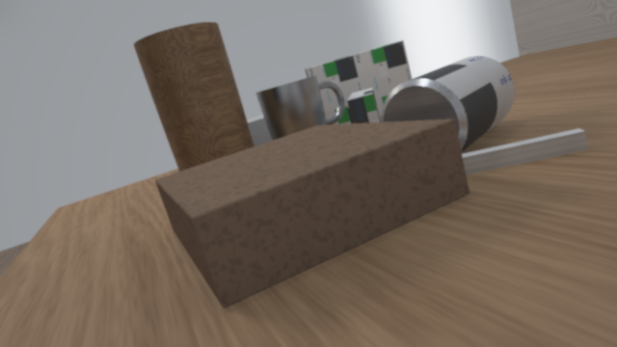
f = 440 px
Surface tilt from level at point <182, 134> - 89°
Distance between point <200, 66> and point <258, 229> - 340 millimetres
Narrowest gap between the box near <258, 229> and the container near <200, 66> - 146 millimetres
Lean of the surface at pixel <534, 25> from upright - 0°
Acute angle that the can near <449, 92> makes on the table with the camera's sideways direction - 50°
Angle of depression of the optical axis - 12°
